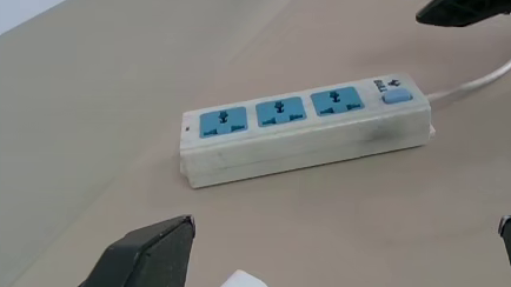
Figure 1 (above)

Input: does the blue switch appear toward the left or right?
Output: right
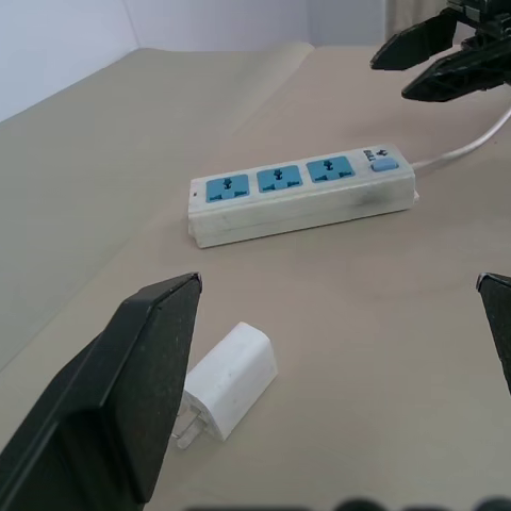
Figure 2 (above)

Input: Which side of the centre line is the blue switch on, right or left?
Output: right
